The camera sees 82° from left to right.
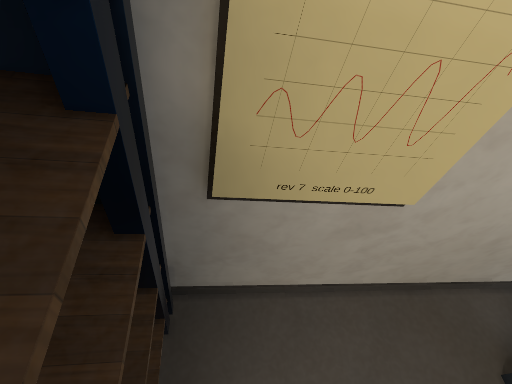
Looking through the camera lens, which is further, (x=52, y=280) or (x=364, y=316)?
(x=364, y=316)

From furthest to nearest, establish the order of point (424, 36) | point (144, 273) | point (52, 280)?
point (144, 273) → point (424, 36) → point (52, 280)

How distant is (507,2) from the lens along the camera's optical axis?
73.0 centimetres

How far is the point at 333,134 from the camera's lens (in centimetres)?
102.7

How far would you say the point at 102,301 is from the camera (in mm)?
850

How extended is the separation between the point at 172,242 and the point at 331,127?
1.107 m

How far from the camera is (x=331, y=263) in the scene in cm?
206.6

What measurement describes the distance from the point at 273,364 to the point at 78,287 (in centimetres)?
165.0

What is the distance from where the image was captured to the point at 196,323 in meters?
2.140

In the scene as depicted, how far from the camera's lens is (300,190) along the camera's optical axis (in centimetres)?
126.4

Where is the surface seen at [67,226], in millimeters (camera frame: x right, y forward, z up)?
(-289, 447, -53)

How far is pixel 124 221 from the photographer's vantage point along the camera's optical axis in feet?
3.072

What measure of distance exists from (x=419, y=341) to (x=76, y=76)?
110.69 inches

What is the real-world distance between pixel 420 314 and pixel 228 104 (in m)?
2.537

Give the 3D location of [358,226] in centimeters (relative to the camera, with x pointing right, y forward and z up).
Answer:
(59.2, 168.6, -19.9)

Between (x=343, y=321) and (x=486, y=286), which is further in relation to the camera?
(x=486, y=286)

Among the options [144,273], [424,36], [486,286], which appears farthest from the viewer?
[486,286]

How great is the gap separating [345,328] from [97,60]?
2419mm

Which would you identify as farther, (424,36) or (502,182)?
(502,182)

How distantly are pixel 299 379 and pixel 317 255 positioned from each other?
889 millimetres

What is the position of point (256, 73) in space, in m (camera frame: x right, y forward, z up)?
(0.001, 0.824, 0.335)

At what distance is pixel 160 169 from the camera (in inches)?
46.86

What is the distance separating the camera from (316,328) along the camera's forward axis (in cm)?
226.4
